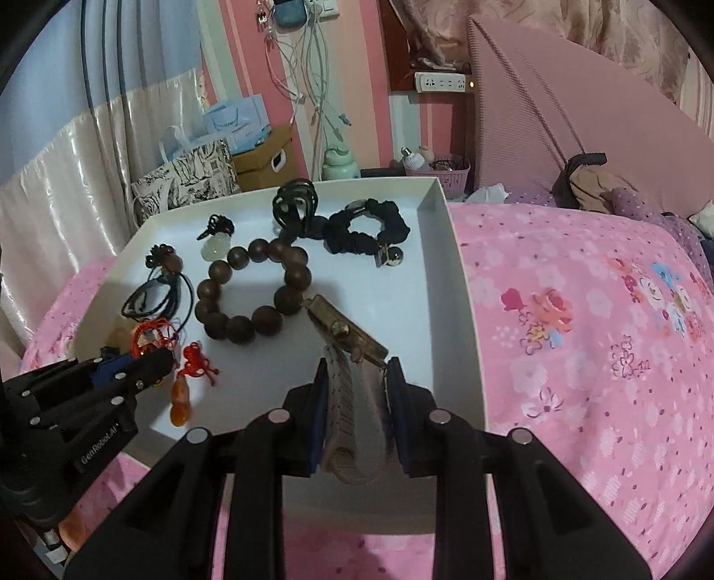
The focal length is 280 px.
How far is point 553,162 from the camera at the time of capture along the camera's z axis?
598 millimetres

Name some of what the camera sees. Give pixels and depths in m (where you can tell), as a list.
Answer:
- cardboard box (268,156): 0.610 m
- wristwatch (353,339): 0.108 m
- pink floral bedspread (580,335): 0.136 m
- tray (451,277): 0.160 m
- red knot charm (194,366): 0.154 m
- black scrunchie (366,232)

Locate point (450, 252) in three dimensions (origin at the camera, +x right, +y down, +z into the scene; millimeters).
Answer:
(59, -25, 167)

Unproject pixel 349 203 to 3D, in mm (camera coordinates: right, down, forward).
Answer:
(-8, -80, 237)

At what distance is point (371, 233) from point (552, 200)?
2.417 feet

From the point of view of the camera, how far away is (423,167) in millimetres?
728

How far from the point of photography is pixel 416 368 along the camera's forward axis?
14.9cm

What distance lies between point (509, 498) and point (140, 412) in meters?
0.223

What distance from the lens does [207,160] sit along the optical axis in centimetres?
43.9

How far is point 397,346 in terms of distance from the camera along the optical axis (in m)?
0.159

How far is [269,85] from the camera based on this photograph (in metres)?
0.620

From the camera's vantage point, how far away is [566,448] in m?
0.099

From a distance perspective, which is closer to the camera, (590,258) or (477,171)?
(590,258)

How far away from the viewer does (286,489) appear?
0.112m

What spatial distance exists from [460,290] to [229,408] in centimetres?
15.2

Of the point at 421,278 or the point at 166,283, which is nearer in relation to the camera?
the point at 421,278

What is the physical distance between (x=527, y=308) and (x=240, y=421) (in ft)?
0.636

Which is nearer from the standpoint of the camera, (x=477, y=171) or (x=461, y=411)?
(x=461, y=411)
